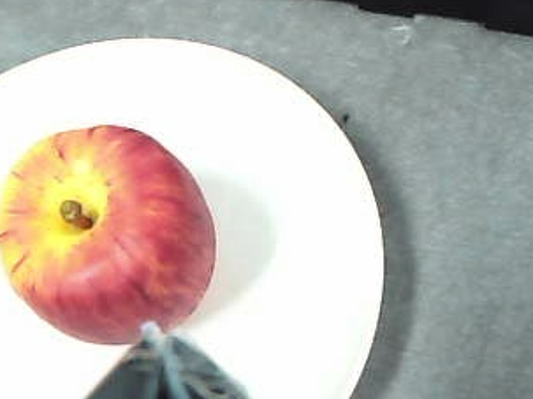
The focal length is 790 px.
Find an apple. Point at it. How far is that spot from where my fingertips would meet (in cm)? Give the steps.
Where the fingertips would meet: at (162, 352), depth ~ 13.4 cm
Apple: at (104, 218), depth ~ 23.6 cm
Forward = object depth - fingertip depth = 23.6 - 13.4 = 10.2 cm
Right of the fingertips ~ -1.8 cm
Down from the fingertips ~ -2.0 cm
Total distance = sqrt(forward**2 + right**2 + down**2) = sqrt(10.2**2 + (-1.8)**2 + (-2.0)**2) = 10.5 cm
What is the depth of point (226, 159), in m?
0.31
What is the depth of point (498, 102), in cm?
30.2
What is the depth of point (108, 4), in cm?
37.6
